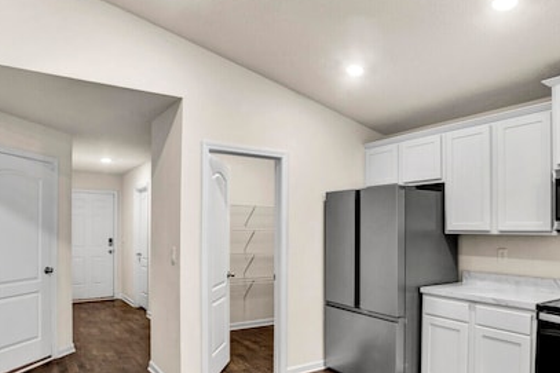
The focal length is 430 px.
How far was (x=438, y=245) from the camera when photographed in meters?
3.76

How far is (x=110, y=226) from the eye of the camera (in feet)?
27.5

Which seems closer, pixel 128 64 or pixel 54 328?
pixel 128 64

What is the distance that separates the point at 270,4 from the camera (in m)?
3.08

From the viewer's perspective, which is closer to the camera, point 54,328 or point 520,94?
point 520,94

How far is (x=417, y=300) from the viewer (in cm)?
356

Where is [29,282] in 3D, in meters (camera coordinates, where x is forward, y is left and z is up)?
(4.34, 2.50, -0.98)

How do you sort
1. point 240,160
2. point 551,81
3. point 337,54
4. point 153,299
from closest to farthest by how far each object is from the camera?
point 551,81 < point 337,54 < point 153,299 < point 240,160

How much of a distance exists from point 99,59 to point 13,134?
1.60 m

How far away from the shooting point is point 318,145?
170 inches

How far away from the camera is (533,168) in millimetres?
3166

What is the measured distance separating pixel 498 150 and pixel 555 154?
1.61ft

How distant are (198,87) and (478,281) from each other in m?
3.01

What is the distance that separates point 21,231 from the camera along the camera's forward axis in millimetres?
4291

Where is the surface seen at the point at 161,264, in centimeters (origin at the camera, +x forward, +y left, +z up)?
(398, 109, -73)

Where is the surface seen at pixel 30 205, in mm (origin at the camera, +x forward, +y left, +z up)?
(4420, 2482, -208)

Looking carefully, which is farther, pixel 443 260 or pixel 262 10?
pixel 443 260

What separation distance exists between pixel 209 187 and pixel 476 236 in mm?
2465

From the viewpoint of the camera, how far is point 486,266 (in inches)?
149

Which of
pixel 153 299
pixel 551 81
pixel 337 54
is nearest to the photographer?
pixel 551 81

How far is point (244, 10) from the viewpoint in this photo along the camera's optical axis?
319 centimetres

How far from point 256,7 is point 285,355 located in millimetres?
2941

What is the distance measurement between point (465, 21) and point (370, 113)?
1604 millimetres
